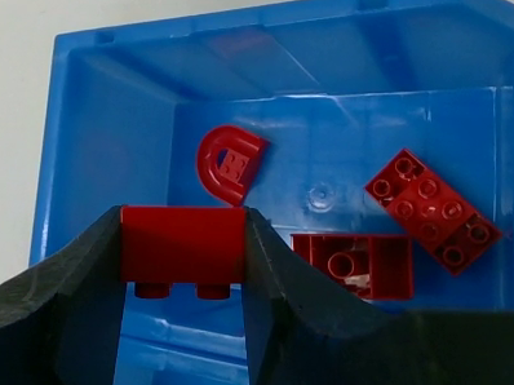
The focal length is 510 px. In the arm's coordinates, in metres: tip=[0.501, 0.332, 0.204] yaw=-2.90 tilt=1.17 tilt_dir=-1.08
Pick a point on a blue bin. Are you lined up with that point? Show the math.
Blue bin: at (438, 69)
Where the gripper would land if it went straight down: (183, 220)
Offset right in the picture ≈ 0.063 m
Offset up in the picture ≈ 0.085 m
Picture right, in the arm's axes = (cos(yaw), sin(yaw)) = (cos(-2.90), sin(-2.90)) = (-0.971, -0.239)
Picture up, in the arm's axes = (-sin(yaw), cos(yaw)) = (0.239, -0.971)
Move = offset right × picture right + offset up × picture up = 0.063 × (-0.971, -0.239) + 0.085 × (0.239, -0.971) = (-0.041, -0.098) m
Goal = tip + move = (0.501, 0.332) + (-0.041, -0.098) = (0.460, 0.234) m
Distance to move = √((-0.041)² + (-0.098)²) = 0.106 m
Lined up (within 0.02 m)? 0.106 ≥ 0.02, so no
